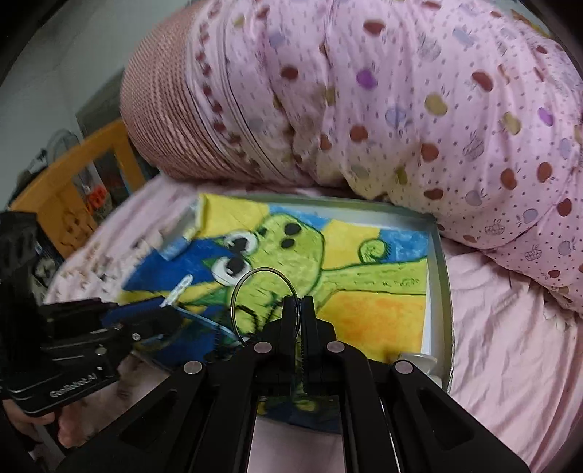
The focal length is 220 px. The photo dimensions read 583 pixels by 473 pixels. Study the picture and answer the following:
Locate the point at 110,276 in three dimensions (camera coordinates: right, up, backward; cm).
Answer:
(-30.8, -5.2, -28.2)

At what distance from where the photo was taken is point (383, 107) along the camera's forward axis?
0.151 meters

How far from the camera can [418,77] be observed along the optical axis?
0.118 meters

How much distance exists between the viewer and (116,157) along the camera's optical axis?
0.393 m

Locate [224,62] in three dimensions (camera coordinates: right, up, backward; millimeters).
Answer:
(-75, 199, -174)

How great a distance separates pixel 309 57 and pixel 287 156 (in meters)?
0.141

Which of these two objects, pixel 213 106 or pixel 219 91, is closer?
pixel 219 91

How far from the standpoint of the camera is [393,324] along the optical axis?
196 mm

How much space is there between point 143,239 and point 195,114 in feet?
0.779

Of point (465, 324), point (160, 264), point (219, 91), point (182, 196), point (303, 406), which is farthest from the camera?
point (182, 196)

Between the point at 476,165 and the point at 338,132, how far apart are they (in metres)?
0.133

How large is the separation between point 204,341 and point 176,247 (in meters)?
0.149

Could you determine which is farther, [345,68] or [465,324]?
[465,324]

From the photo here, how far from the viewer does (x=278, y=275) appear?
0.829 feet

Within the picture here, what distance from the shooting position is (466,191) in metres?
0.154

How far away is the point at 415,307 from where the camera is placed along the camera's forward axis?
202 mm

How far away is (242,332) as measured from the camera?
0.214m
